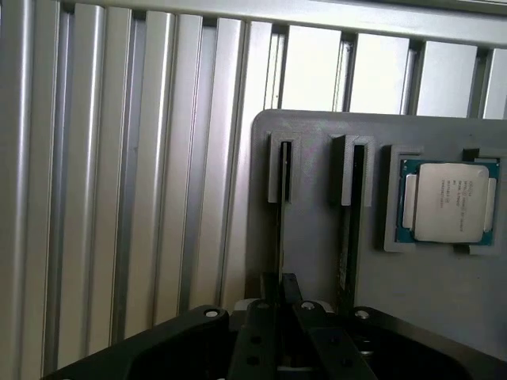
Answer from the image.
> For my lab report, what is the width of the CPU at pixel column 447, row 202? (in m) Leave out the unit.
0.052
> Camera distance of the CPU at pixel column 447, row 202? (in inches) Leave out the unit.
6.4
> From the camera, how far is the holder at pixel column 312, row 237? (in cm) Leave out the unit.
17.7
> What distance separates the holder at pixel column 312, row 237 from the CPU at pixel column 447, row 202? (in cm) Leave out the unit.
7.3
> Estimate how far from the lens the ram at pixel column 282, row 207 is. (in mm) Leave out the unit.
151
